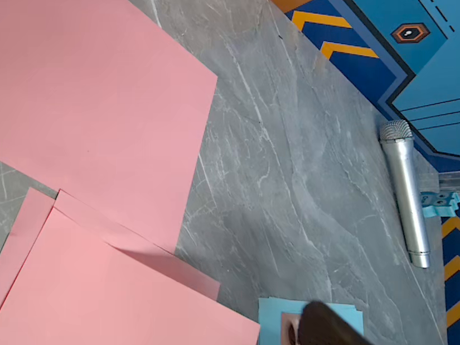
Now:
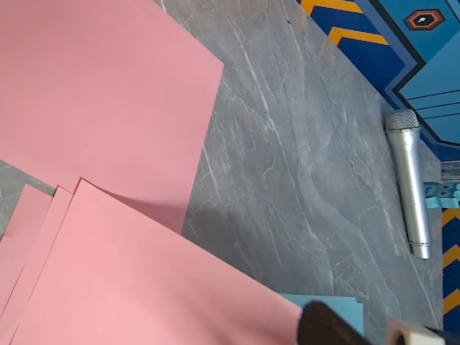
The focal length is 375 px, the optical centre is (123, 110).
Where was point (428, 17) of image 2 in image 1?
[414, 30]
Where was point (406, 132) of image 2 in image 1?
[400, 142]
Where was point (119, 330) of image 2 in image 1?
[118, 329]
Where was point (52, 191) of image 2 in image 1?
[54, 194]
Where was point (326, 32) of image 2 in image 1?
[317, 46]
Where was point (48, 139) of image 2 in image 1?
[50, 145]
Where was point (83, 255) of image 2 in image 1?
[84, 256]
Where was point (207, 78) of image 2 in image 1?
[201, 90]
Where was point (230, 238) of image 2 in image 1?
[226, 243]
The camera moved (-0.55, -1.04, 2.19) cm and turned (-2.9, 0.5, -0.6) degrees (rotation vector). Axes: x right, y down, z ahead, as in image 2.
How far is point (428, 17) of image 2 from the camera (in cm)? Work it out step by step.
In image 1: (414, 30)
Lens distortion: small, but non-square pixels can throw off triangulation
Estimated depth ≈ 53.8 cm
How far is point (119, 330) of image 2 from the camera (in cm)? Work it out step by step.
In image 1: (118, 329)
Lens distortion: small, but non-square pixels can throw off triangulation
Estimated depth ≈ 31.7 cm
